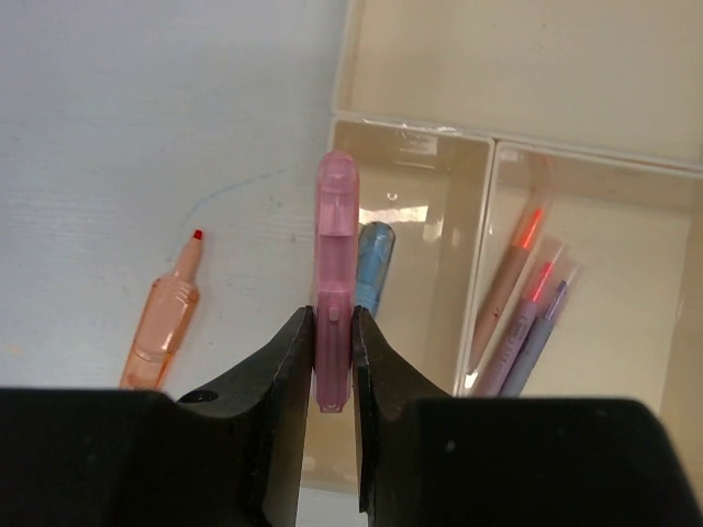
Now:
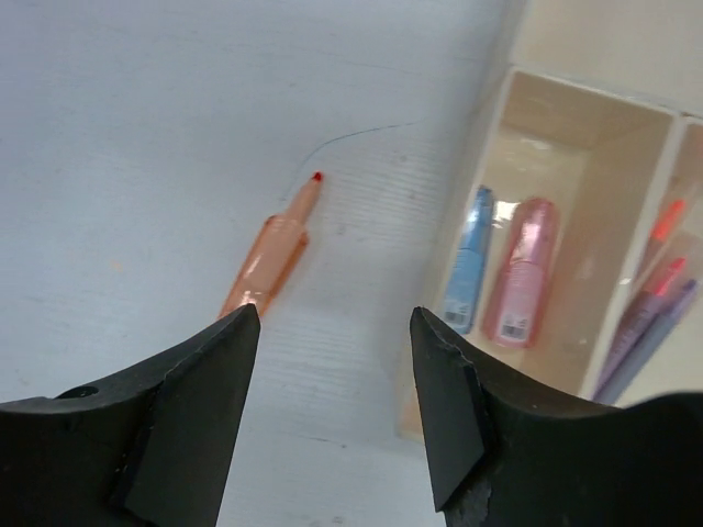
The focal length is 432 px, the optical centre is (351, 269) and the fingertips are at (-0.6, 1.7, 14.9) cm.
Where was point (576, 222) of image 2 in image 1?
[446, 241]
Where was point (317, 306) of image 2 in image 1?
[217, 358]
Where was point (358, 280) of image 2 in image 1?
[253, 327]
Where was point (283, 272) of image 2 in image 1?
[178, 331]
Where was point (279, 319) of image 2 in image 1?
[182, 377]
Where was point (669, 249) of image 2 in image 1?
[538, 255]
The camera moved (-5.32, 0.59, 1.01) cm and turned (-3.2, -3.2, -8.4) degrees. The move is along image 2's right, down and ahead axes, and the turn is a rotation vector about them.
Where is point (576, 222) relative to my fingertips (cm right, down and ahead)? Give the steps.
Same point in image 1: (446, 241)
Lens distortion: small
Corrected for the turn = (446, 241) rotated by (3.2, 3.2, 8.4) degrees = (477, 232)
Disparity in x = 477 - 576 = -99 px
Pixels from centre = 477 - 351 = 126 px
Depth = (focal length × move right - pixels from centre × move ahead) / disparity = (432 × (-5.32) - 126 × 1.01) / (-99) = (-2298.24 - 127.26) / (-99) = -2425.5 / (-99) = 24.5 cm
Right of the camera = (x - centre x) × depth / focal length = (576 - 351) × 24.5 / 432 = 12.8 cm
Down from the camera = (y - centre y) × depth / focal length = (222 - 269) × 24.5 / 432 = -2.7 cm
Offset = (right, down, depth) - fingertips = (12.8, -2.7, 24.5) - (-0.6, 1.7, 14.9) = (13.4, -4.4, 9.6) cm
Is that point where the fingertips would close? no
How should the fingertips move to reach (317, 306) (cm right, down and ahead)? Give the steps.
Same point in image 1: (217, 358)
Lens distortion: small
Corrected for the turn = (217, 358) rotated by (3.2, 3.2, 8.4) degrees = (235, 314)
Disparity in x = 235 - 317 = -82 px
Pixels from centre = 235 - 351 = -116 px
Depth = (focal length × move right - pixels from centre × move ahead) / disparity = (432 × (-5.32) - (-116) × 1.01) / (-82) = (-2298.24 - (-117.16)) / (-82) = -2181.08 / (-82) = 26.6 cm
Right of the camera = (x - centre x) × depth / focal length = (317 - 351) × 26.6 / 432 = -2.1 cm
Down from the camera = (y - centre y) × depth / focal length = (306 - 269) × 26.6 / 432 = 2.3 cm
Offset = (right, down, depth) - fingertips = (-2.1, 2.3, 26.6) - (-0.6, 1.7, 14.9) = (-1.5, 0.6, 11.7) cm
Is that point where the fingertips would close? no
